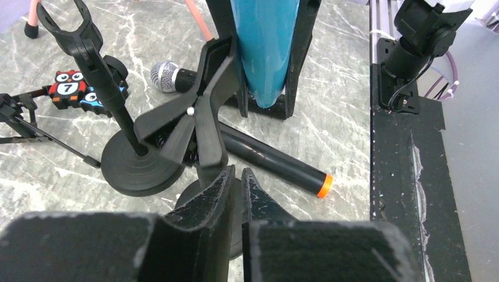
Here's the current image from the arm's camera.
[request] How far is the silver-headed microphone at (165, 69) beyond where the jaws currently end, along the gripper axis (centimeters)? Just the number.
[reply] 25.5
[request] From where this photo was taken, how far away is the light blue microphone at (264, 17) (centimeters)? Just the number.
[reply] 12.5
[request] How far must I translate sideways so my jaws align with the light blue microphone at (264, 17) (centimeters)?
[reply] right: 1.3
[request] The owl toy at (68, 89), left of the hand or right of it?
[reply] left
